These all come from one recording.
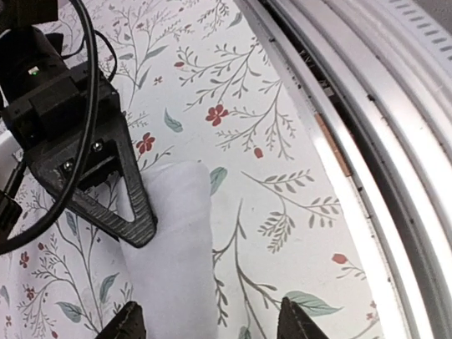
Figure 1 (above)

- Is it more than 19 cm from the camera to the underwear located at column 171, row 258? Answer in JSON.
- {"value": false}
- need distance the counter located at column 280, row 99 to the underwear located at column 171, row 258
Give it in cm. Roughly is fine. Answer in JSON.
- {"value_cm": 14}
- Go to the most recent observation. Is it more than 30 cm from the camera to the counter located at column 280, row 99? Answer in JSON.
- {"value": false}
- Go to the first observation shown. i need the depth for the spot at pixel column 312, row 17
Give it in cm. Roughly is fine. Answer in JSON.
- {"value_cm": 24}
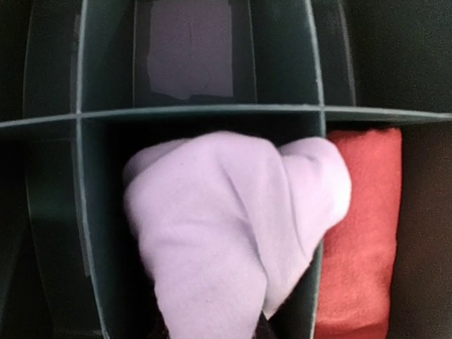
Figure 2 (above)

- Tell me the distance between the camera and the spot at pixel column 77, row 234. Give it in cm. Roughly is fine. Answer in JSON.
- {"value_cm": 13}
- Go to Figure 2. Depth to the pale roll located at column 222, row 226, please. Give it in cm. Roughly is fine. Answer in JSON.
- {"value_cm": 7}
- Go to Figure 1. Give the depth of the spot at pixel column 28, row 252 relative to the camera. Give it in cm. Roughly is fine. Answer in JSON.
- {"value_cm": 22}
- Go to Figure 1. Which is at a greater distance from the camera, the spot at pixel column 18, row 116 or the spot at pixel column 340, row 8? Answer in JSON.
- {"value": "spot at pixel column 340, row 8"}
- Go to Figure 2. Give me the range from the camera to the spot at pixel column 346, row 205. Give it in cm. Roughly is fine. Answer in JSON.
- {"value_cm": 7}
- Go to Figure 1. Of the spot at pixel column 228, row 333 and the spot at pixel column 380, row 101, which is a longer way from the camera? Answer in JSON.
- {"value": "spot at pixel column 380, row 101"}
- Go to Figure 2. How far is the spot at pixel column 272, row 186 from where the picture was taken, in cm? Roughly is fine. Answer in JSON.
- {"value_cm": 7}
